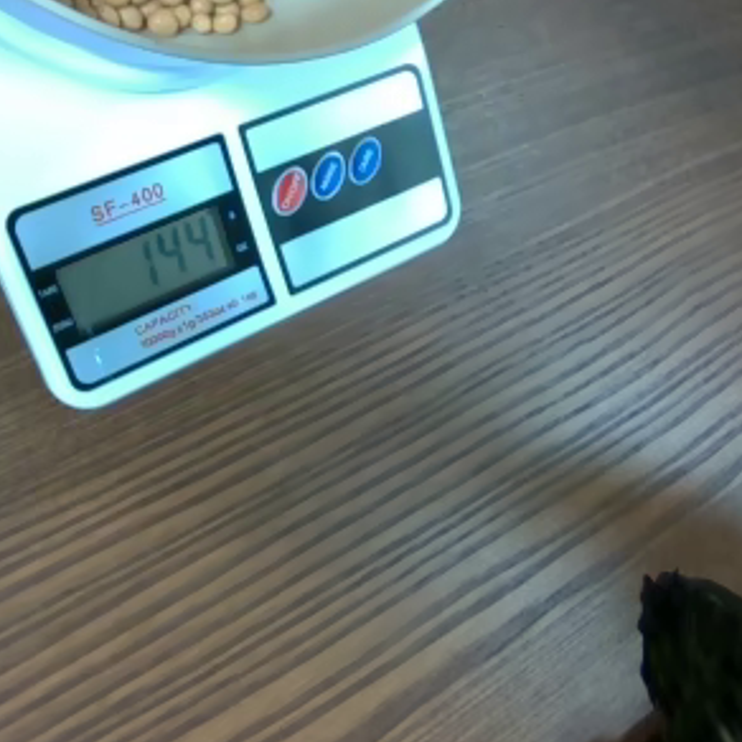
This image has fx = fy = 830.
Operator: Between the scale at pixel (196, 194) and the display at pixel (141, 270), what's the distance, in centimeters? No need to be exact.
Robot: roughly 3 cm
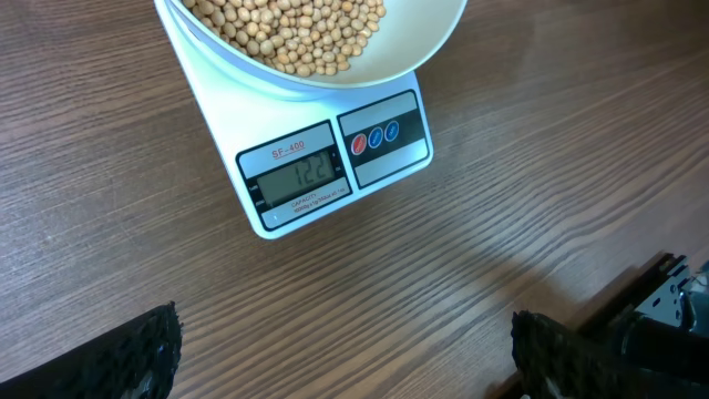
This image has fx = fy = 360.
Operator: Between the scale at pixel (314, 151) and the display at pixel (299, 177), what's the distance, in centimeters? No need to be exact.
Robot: roughly 2 cm
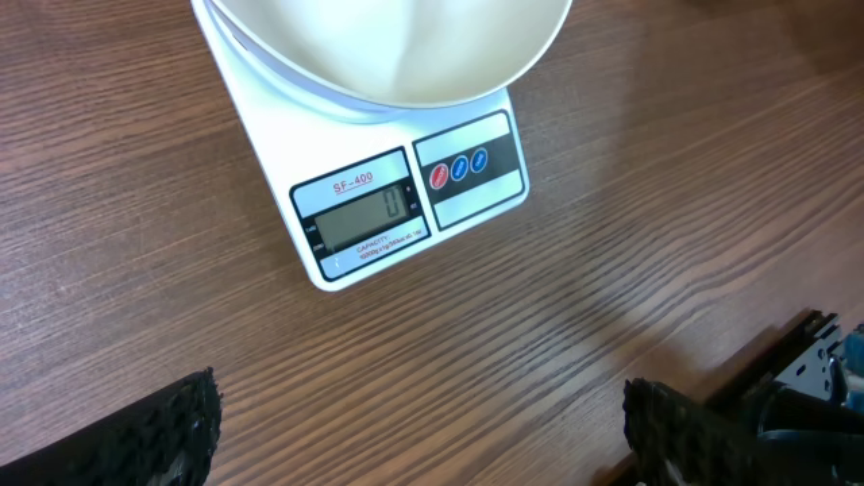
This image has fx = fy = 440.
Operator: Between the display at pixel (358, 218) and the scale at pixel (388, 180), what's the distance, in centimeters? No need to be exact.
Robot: roughly 3 cm
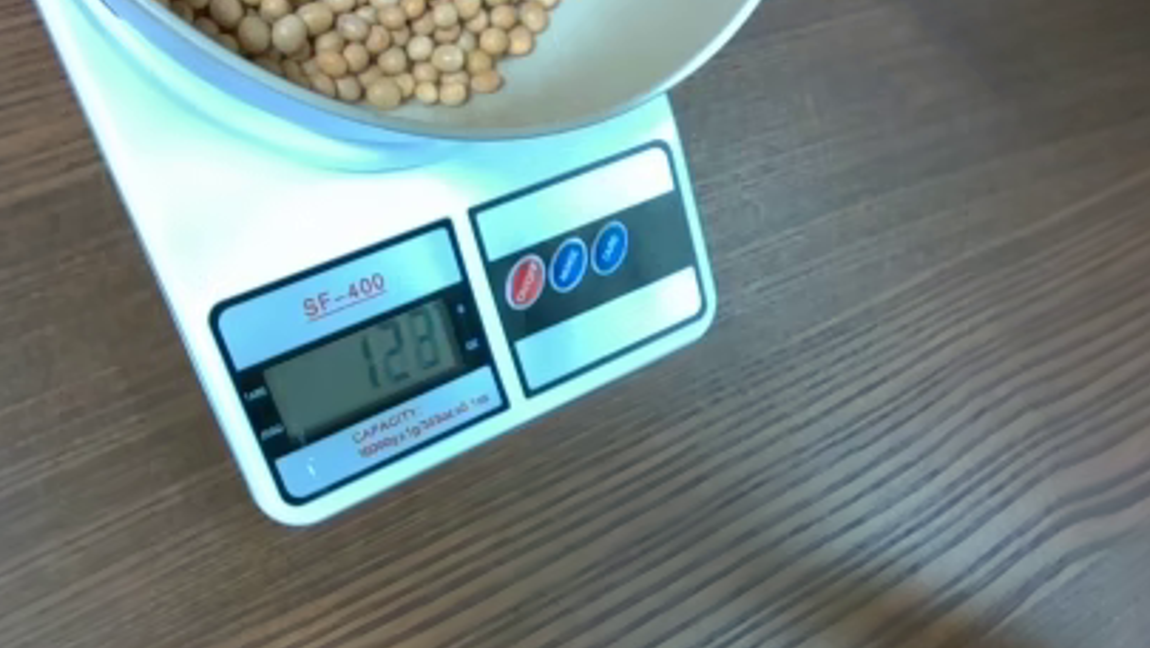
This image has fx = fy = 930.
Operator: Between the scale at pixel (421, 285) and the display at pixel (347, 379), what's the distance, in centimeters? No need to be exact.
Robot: roughly 3 cm
